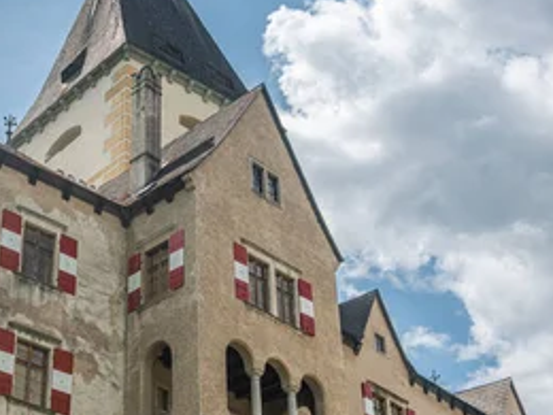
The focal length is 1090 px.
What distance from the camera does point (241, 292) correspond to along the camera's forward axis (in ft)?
75.7

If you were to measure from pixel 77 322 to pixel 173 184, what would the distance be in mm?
3772

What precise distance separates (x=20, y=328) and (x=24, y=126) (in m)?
15.2

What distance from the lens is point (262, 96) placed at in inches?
1068

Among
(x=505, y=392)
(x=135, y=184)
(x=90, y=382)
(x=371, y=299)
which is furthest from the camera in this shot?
(x=505, y=392)

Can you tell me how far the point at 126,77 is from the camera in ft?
103

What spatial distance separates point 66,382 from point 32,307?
166 centimetres

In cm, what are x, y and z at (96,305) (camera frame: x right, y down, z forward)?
(-380, 206, 2277)

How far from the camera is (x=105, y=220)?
24.1 m

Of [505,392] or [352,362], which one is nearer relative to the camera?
[352,362]

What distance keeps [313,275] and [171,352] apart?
15.8 ft

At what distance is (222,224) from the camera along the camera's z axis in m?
23.6

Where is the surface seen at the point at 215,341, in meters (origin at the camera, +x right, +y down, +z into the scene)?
(-1.21, 2.68, 21.72)

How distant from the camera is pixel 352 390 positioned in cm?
2865

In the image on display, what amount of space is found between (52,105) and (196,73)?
4710mm

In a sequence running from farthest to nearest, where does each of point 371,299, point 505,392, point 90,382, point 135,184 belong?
point 505,392 → point 371,299 → point 135,184 → point 90,382

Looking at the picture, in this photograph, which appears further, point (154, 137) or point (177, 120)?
point (177, 120)

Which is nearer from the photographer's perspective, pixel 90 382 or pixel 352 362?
pixel 90 382

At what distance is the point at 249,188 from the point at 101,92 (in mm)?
9057

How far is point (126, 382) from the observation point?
875 inches

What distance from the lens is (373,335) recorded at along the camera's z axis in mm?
31086

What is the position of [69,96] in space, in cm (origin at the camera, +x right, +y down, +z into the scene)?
(-632, -339, 3307)

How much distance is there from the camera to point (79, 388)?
69.9ft
